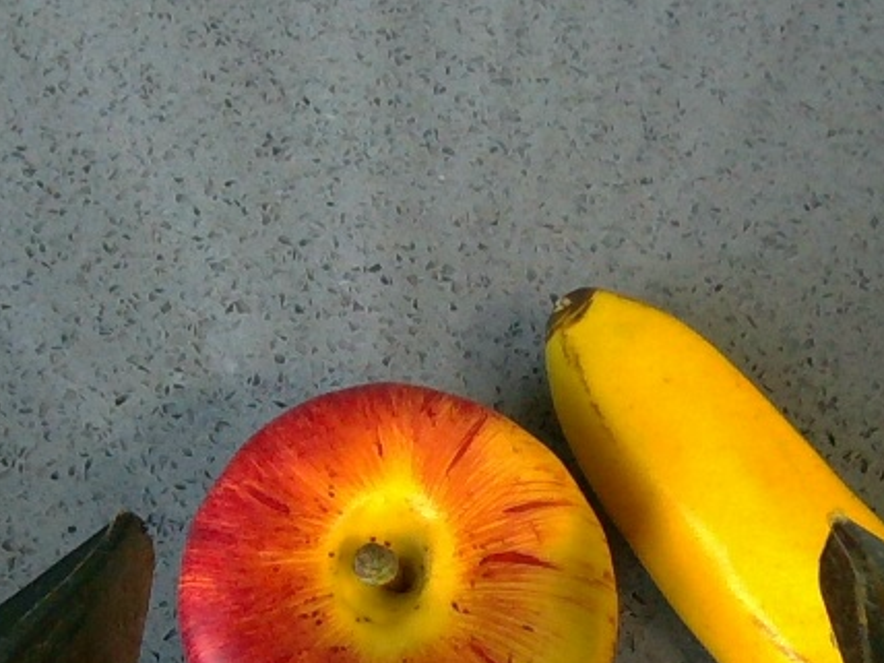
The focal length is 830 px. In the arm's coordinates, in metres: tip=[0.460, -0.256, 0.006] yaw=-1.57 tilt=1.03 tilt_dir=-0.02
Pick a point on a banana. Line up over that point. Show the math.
Banana: at (715, 527)
Where the gripper would land: (457, 586)
Gap right in the image ≈ 0.049 m
Gap up in the image ≈ 0.016 m
Image right, in the arm's axes = (cos(yaw), sin(yaw)) = (cos(-1.57), sin(-1.57)) = (0.001, -1.000)
Image up, in the arm's axes = (-sin(yaw), cos(yaw)) = (1.000, 0.001)
Move = gap right × image right + gap up × image up = 0.049 × (0.001, -1.000) + 0.016 × (1.000, 0.001) = (0.016, -0.049) m
New position = tip + move = (0.460, -0.256) + (0.016, -0.049) = (0.476, -0.305) m
Length of the move = √(0.016² + (-0.049)²) = 0.052 m
Already lined up (within 0.02 m)? 0.052 ≥ 0.02, so no
